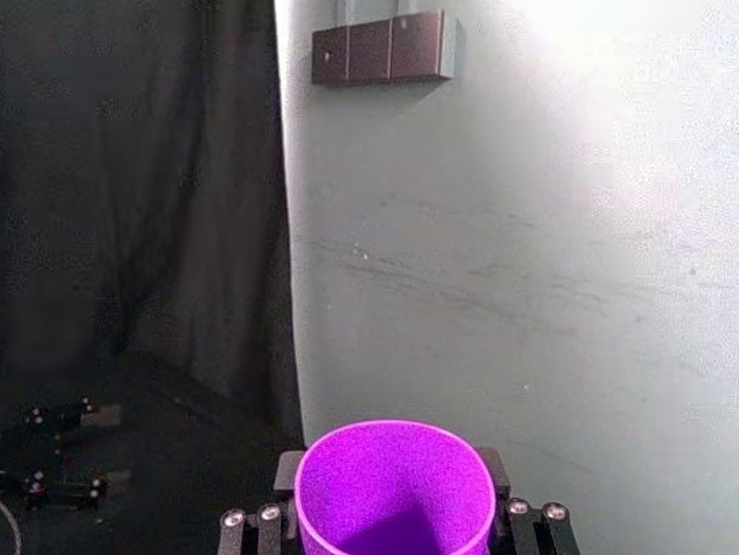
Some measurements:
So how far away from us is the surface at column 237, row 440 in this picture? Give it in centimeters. Approx. 67.2 centimeters
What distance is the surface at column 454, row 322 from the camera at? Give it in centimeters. Approx. 83.9 centimeters
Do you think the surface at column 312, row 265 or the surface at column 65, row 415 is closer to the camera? The surface at column 65, row 415
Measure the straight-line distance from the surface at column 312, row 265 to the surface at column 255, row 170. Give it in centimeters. Approx. 20.8 centimeters
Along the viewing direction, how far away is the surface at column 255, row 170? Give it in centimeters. Approx. 96.1 centimeters
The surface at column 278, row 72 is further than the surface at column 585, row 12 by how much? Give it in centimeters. Approx. 28.0 centimeters
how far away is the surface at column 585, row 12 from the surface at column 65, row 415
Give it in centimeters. Approx. 71.7 centimeters
